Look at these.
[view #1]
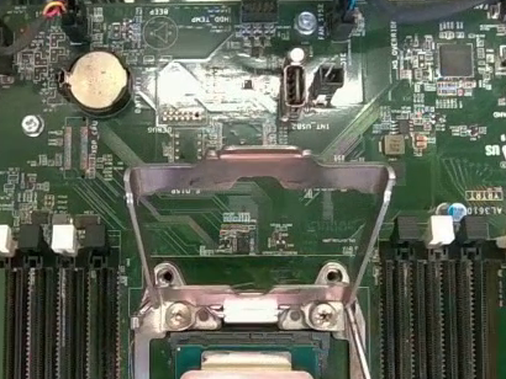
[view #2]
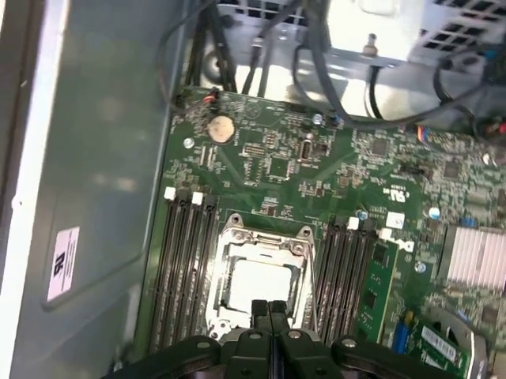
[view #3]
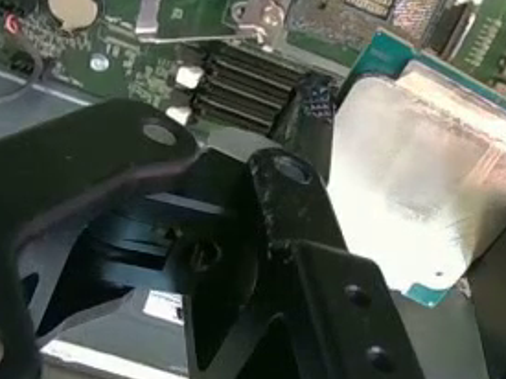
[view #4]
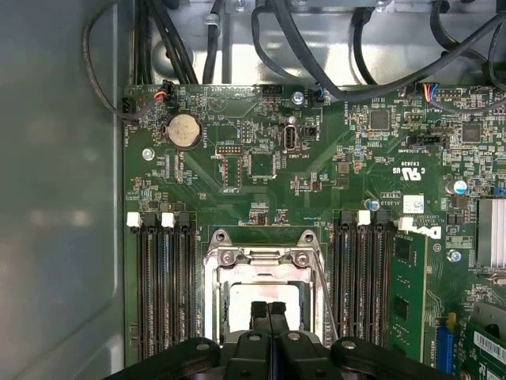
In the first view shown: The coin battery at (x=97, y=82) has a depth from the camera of 0.162 m.
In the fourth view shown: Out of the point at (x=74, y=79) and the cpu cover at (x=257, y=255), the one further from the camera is the cpu cover at (x=257, y=255).
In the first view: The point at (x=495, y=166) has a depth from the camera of 0.172 m.
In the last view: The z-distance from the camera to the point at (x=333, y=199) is 0.198 m.
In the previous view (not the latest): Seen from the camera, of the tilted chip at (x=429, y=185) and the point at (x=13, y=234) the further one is the tilted chip at (x=429, y=185).
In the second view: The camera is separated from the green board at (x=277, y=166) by 0.243 m.
